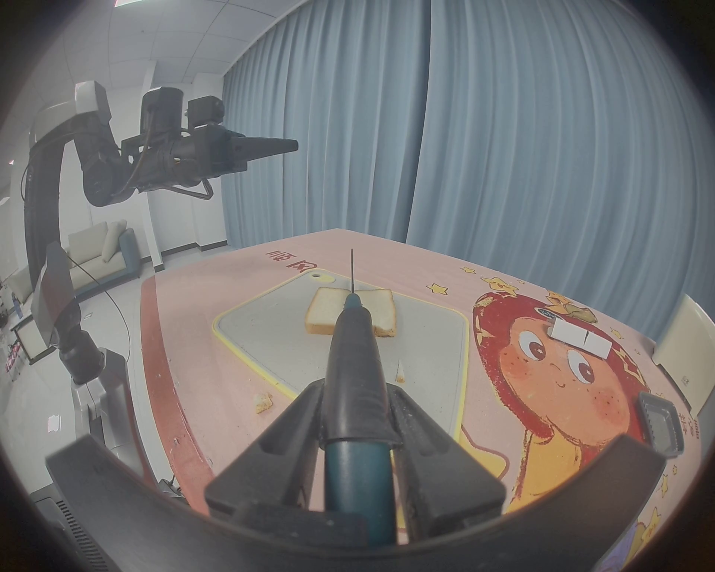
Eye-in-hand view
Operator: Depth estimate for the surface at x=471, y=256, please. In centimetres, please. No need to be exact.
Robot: ~90 centimetres.
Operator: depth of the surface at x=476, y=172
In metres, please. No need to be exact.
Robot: ~0.73 metres.
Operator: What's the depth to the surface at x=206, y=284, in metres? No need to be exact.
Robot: ~0.27 metres.
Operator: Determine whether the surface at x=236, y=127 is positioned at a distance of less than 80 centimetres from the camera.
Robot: No.
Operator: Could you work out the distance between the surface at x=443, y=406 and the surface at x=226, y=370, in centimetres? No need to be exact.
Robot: ~18 centimetres.
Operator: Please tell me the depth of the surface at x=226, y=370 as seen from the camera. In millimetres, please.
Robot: ~141 millimetres.
